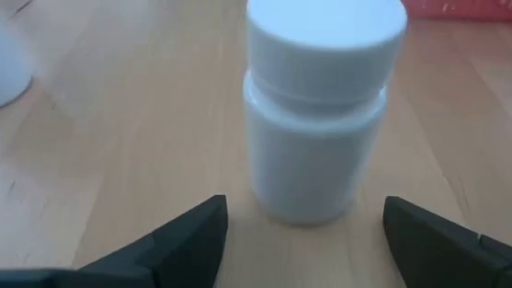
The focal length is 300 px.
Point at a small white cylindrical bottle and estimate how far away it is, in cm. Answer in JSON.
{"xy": [324, 42], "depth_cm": 6.0}
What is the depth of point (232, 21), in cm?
20.2
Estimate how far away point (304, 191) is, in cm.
9.6
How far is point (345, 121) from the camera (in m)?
0.074
